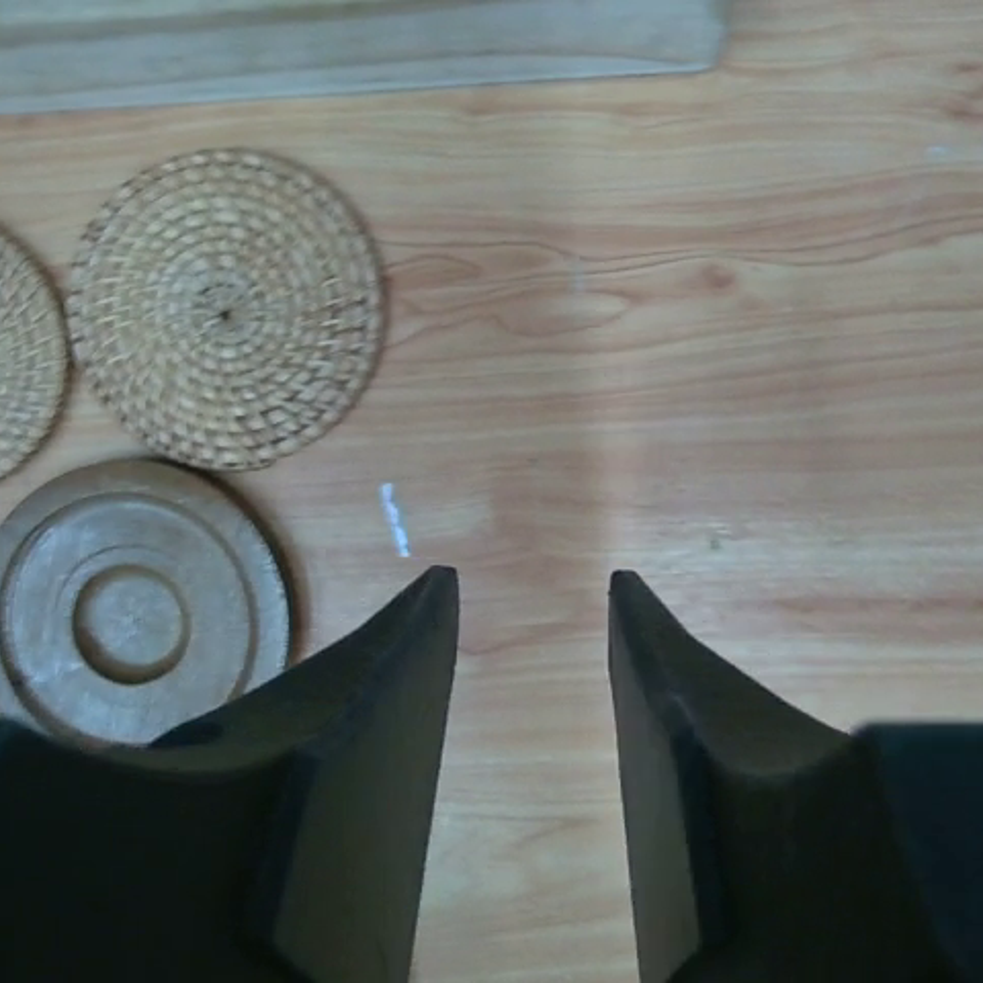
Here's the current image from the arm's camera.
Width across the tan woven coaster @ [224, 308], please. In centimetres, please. My estimate is 10.8 cm.
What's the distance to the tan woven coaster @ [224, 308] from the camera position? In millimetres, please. 266 mm, roughly.
